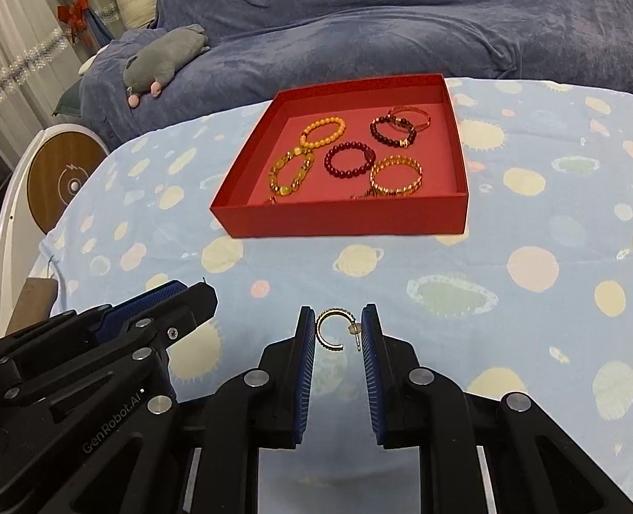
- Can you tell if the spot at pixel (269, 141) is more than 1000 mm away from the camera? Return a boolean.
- false
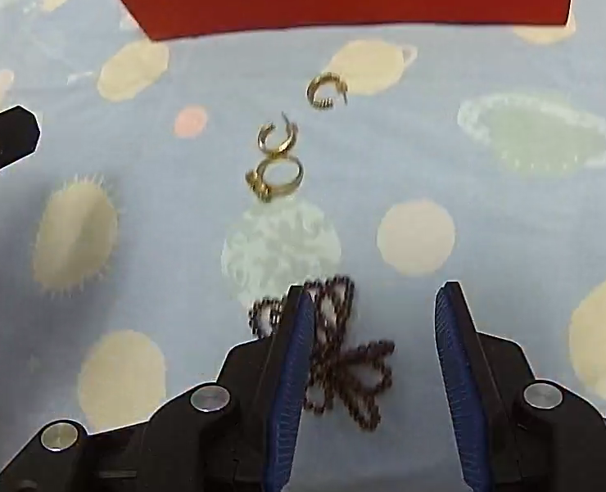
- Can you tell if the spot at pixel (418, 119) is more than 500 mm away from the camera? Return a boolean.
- false
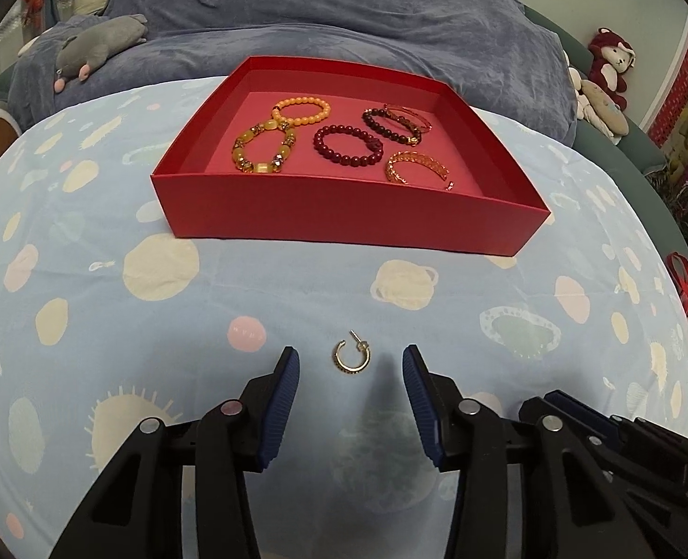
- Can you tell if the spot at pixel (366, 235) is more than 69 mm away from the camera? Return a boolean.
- true
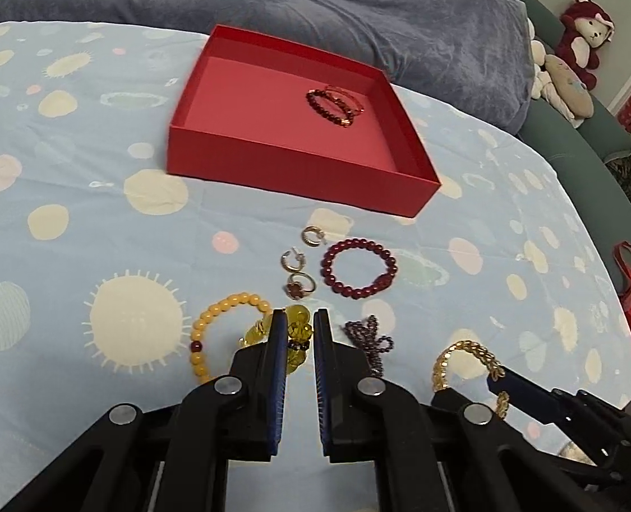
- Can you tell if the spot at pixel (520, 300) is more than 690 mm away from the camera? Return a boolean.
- false
